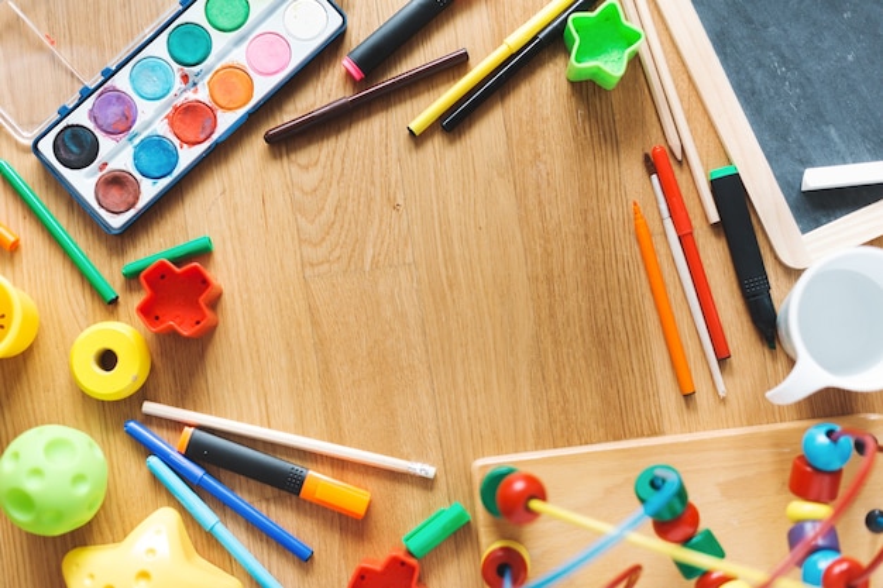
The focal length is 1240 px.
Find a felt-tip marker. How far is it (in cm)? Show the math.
Pixel: (274, 471)
Opposite edges: (181, 437), (367, 506)
Span in pixels = √((367 - 181)² + (506 - 437)²) = 198 px
Physical span ≈ 12.3 cm
Distance = focal length × physical span / span in pixels = 1240 × 12.3 / 198 = 77.0 cm
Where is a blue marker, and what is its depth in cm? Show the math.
Pixel: (216, 488)
Opposite edges: (126, 423), (309, 557)
Span in pixels = √((309 - 126)² + (557 - 423)²) = 227 px
Physical span ≈ 14.1 cm
Distance = focal length × physical span / span in pixels = 1240 × 14.1 / 227 = 77.0 cm
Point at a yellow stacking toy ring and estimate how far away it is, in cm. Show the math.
Pixel: (110, 361)
Opposite edges: (71, 372), (148, 350)
Span in pixels = √((148 - 71)² + (372 - 350)²) = 80 px
Physical span ≈ 5.0 cm
Distance = focal length × physical span / span in pixels = 1240 × 5.0 / 80 = 77.5 cm
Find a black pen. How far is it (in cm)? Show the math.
Pixel: (744, 248)
Opposite edges: (721, 168), (773, 348)
Span in pixels = √((773 - 721)² + (348 - 168)²) = 187 px
Physical span ≈ 11.7 cm
Distance = focal length × physical span / span in pixels = 1240 × 11.7 / 187 = 77.6 cm
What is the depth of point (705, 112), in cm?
77.8
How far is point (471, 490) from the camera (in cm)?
77.0
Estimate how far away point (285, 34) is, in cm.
77.7
